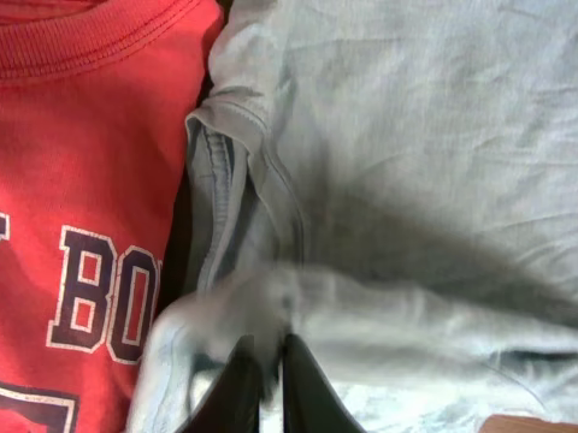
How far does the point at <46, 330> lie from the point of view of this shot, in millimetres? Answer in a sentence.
In camera coordinates, the point at <46, 330> has a depth of 137 millimetres.
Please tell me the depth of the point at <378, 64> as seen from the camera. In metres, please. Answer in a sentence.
The point at <378, 64> lies at roughly 0.207 metres from the camera.
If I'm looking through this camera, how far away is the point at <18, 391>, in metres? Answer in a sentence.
The camera is separated from the point at <18, 391> by 0.130 metres.
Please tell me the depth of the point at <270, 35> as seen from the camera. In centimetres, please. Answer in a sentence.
The camera is separated from the point at <270, 35> by 18.4 centimetres.
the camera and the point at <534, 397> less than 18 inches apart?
Yes.
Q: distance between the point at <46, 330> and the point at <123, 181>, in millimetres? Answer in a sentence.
The Euclidean distance from the point at <46, 330> to the point at <123, 181> measures 62 millimetres.
